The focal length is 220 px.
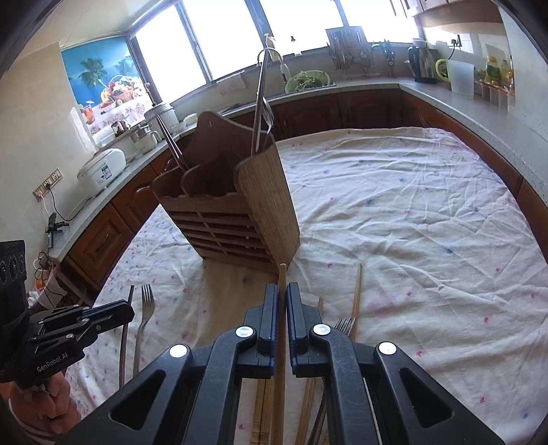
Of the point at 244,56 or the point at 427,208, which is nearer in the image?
the point at 427,208

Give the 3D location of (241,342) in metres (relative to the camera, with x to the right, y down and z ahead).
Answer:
(-0.013, 0.045, 0.071)

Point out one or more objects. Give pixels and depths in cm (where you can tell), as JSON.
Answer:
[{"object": "white flowered cloth", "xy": [414, 221], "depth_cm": 23.5}, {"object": "rice cooker", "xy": [100, 169], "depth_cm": 95.2}, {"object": "wooden chopstick", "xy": [282, 277]}]

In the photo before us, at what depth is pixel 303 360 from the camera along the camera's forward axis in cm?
6.4

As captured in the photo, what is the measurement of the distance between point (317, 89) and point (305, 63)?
0.553 m

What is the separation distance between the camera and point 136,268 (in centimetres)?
35.2

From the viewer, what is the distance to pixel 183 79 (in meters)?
1.696

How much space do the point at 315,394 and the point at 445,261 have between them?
7.53 inches

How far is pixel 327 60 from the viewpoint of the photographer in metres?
1.222

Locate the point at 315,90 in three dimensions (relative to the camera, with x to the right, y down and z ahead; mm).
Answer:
(219, -715, 986)

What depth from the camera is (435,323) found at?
0.455ft

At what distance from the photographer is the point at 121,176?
1067 mm

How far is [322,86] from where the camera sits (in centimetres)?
108.5

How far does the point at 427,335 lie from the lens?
5.31 inches

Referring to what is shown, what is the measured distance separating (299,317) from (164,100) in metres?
2.591

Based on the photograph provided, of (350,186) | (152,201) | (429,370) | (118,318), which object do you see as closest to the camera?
(429,370)

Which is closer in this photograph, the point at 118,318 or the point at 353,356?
the point at 353,356

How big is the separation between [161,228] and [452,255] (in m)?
0.518
